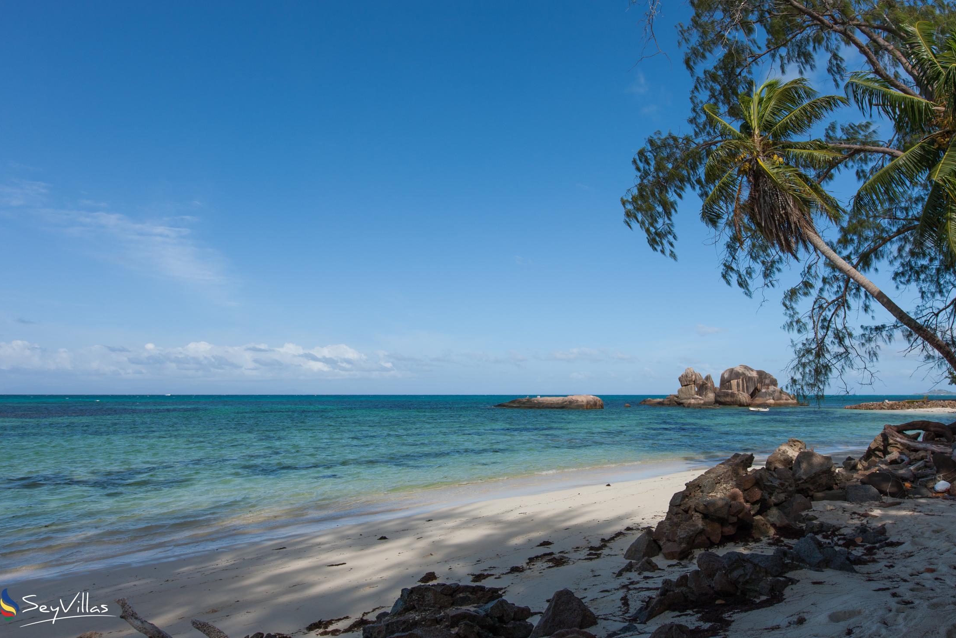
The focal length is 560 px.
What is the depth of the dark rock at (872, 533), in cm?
554.7
